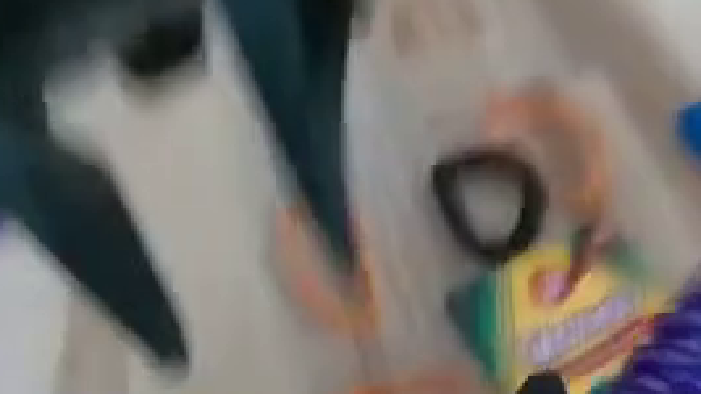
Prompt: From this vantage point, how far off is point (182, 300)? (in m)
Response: 0.353 m.

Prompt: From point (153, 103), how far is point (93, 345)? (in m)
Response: 0.126 m.

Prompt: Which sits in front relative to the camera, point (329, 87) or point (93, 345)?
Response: Point (329, 87).

